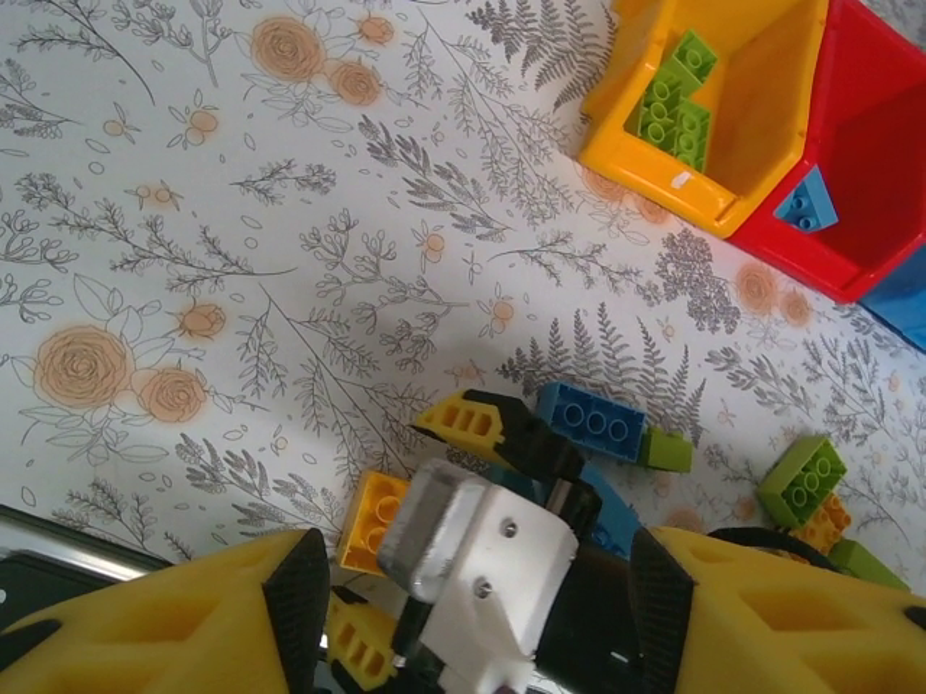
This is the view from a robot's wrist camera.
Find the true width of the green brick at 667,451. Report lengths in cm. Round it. The green brick at 667,451: about 2 centimetres.
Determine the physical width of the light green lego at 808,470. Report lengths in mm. Best guess: 40 millimetres.
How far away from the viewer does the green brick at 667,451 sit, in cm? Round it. The depth is 34 centimetres.
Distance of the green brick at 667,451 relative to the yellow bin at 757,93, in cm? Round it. Looks like 26 centimetres.
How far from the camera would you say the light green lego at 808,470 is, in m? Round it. 0.39 metres, roughly.
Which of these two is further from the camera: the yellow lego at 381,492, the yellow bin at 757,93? The yellow bin is deeper.
